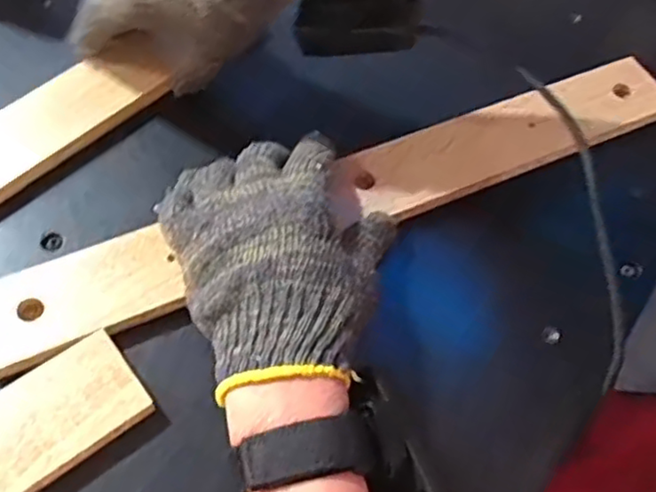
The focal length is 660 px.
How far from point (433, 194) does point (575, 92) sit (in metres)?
0.144

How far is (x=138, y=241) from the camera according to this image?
0.375 metres

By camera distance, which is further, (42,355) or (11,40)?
(11,40)

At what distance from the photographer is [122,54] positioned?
16.74 inches

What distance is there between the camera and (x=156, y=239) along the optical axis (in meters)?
0.375

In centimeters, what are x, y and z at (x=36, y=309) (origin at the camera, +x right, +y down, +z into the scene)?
(-15.7, 3.4, 35.1)

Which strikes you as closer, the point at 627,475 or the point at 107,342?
the point at 107,342

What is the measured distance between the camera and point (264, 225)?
13.03 inches

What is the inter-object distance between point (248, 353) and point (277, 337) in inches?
0.64

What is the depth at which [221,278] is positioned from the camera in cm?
32.8

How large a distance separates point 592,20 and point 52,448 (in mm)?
508

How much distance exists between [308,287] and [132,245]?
12.0 cm

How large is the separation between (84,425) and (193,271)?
93mm

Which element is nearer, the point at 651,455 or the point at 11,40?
the point at 11,40

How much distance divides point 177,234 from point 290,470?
14.3 centimetres

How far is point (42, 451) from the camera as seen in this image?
31.4 cm

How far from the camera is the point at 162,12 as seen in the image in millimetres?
372

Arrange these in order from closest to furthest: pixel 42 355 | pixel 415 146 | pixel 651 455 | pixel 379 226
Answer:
1. pixel 42 355
2. pixel 379 226
3. pixel 415 146
4. pixel 651 455

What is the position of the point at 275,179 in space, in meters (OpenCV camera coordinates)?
(-0.028, -0.035, 0.352)

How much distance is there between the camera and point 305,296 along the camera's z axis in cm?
31.3

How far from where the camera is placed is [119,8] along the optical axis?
38.2 cm

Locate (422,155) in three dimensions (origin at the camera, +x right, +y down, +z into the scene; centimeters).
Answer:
(6.0, -5.8, 43.1)

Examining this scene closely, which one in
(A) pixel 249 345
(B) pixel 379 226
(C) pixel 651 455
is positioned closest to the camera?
(A) pixel 249 345
